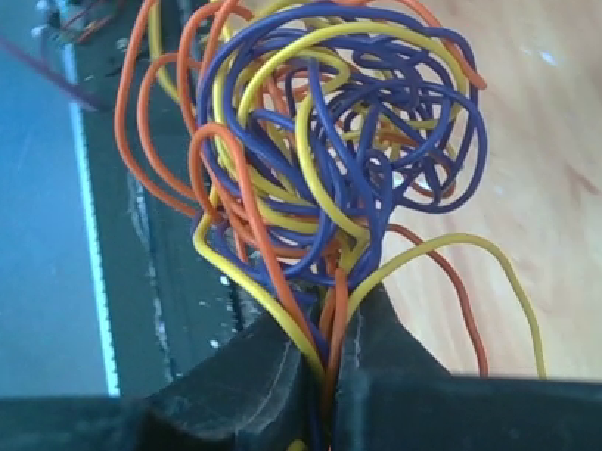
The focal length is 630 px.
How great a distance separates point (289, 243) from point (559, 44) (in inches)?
11.18

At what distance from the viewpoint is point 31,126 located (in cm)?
60.2

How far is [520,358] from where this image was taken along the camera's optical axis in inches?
12.99

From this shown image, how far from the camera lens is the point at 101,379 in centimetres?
50.1

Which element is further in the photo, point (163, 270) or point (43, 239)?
point (43, 239)

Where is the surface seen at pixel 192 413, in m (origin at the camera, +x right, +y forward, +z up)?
(-0.012, 0.071, -0.021)

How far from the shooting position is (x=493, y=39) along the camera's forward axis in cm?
36.3

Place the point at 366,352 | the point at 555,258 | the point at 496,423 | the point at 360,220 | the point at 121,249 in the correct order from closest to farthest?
the point at 496,423 → the point at 366,352 → the point at 360,220 → the point at 555,258 → the point at 121,249

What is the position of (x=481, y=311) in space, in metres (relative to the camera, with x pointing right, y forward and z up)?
(0.101, 0.345, -0.048)

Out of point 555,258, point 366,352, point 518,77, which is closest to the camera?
point 366,352

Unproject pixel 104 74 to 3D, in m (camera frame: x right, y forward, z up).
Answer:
(-0.166, 0.551, 0.129)

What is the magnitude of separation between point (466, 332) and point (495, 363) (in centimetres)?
2.3

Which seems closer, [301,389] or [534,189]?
[301,389]

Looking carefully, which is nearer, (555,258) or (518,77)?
(555,258)

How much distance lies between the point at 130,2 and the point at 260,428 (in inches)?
21.13

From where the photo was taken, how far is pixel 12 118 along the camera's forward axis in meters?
0.621

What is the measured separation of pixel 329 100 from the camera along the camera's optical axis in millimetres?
127

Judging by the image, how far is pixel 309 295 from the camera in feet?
0.389

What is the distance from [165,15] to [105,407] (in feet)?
1.710

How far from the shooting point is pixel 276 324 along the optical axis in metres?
0.108

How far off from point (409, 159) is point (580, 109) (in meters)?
0.245

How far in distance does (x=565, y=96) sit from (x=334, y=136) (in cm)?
26.6

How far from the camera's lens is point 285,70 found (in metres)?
0.121
